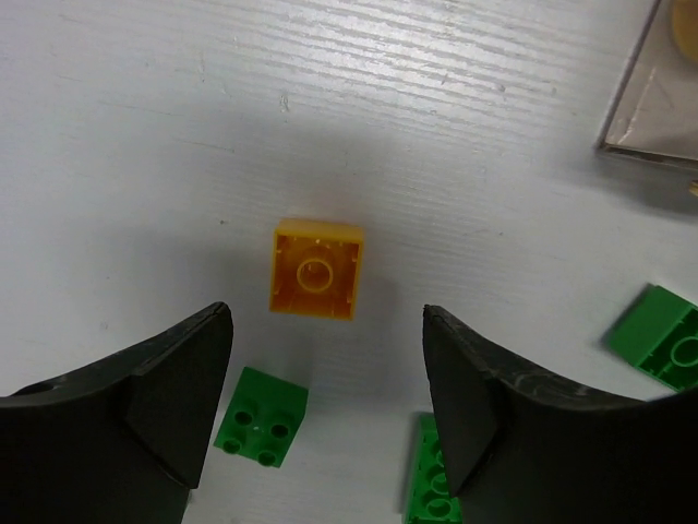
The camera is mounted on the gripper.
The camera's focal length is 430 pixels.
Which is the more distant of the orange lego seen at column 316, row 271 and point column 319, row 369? Point column 319, row 369
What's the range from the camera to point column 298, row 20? 5.8 inches
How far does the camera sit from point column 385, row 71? 6.0 inches
